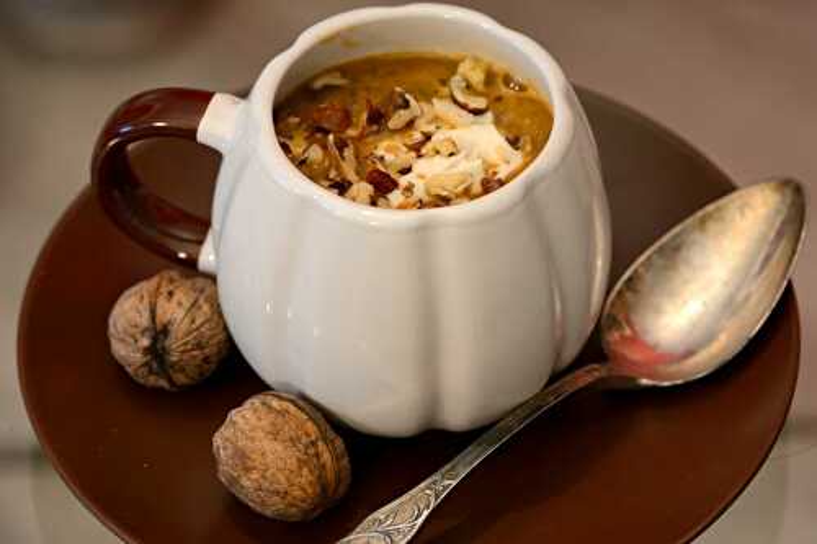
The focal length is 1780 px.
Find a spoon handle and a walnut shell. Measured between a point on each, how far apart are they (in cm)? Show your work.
Spoon handle: at (459, 466), depth ≈ 47.1 cm
Walnut shell: at (281, 458), depth ≈ 46.0 cm
Gap across the image ≈ 4.7 cm
Depth gap = 47.1 - 46.0 = 1.1 cm
Distance = √(gap across the image² + depth gap²) = √(4.7² + 1.1²) = 4.8 cm
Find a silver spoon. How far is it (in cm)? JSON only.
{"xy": [654, 324], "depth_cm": 51.8}
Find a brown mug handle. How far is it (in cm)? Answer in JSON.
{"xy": [126, 185], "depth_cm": 51.6}
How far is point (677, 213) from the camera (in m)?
0.544
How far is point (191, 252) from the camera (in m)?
0.518
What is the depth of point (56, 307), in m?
0.522
